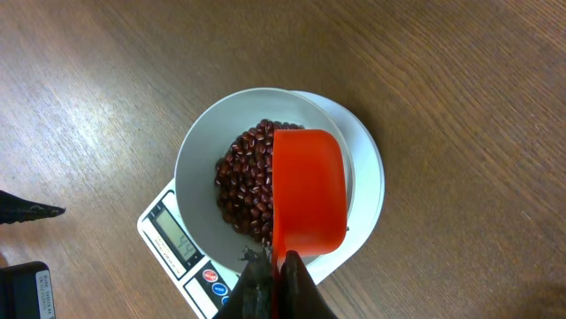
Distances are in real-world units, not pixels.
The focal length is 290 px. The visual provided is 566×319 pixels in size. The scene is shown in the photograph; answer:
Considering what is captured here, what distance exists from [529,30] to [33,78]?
52.0cm

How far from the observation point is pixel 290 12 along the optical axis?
0.903ft

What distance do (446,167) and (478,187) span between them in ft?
0.09

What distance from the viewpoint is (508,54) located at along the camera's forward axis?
22.9 centimetres

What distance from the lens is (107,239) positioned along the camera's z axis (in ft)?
1.02

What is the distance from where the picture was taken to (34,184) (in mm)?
340

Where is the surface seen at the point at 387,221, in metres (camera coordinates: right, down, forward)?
(0.091, 0.053, 0.242)

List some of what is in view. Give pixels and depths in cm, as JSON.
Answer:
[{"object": "orange scoop", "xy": [308, 190], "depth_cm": 10.7}, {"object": "white bowl", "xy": [202, 168], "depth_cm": 21.8}]

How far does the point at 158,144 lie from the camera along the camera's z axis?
301 mm

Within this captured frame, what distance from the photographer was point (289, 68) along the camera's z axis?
272mm

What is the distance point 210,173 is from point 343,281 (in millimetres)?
146

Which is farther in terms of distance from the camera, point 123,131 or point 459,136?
point 123,131

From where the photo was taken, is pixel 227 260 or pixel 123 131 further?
pixel 123 131

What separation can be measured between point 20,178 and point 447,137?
469 mm

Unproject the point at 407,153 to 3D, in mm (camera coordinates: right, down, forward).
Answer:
(107, -4, 242)

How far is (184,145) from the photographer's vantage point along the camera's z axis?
0.648 feet

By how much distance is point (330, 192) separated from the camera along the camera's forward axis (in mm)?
109

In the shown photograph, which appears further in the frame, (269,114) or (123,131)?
(123,131)
